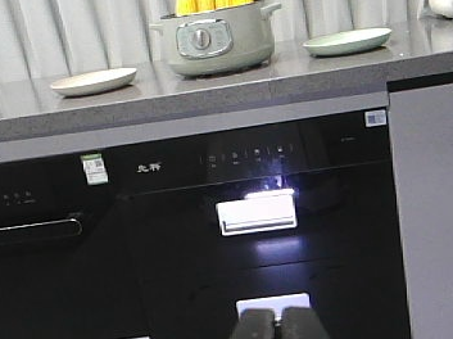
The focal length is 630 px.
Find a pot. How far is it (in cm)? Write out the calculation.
Pixel: (225, 39)
Opposite edges: (163, 49), (271, 31)
Size in the image = √((271 − 163)² + (49 − 31)²) = 109 px
Real size ≈ 23.7 cm
Depth = focal length × real size / size in the image = 630 × 23.7 / 109 = 137.0 cm
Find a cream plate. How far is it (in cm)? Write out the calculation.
Pixel: (353, 41)
Opposite edges: (306, 49), (388, 34)
Size in the image = √((388 − 306)² + (49 − 34)²) = 83 px
Real size ≈ 17.6 cm
Depth = focal length × real size / size in the image = 630 × 17.6 / 83 = 133.6 cm
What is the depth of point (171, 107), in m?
1.255
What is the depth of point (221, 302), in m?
1.421
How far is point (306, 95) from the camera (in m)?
1.240
